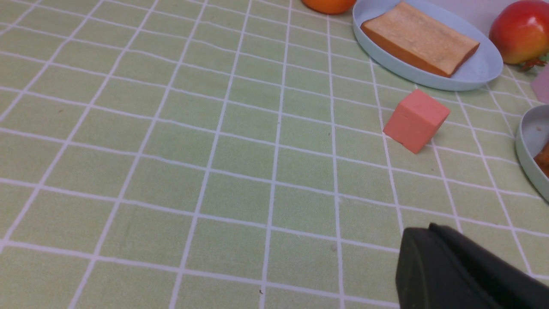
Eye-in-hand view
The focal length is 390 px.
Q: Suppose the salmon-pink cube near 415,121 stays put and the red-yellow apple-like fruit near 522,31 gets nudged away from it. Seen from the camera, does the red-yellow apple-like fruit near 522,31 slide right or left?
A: Right.
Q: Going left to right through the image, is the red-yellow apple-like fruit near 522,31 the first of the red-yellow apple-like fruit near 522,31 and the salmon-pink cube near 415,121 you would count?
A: No.
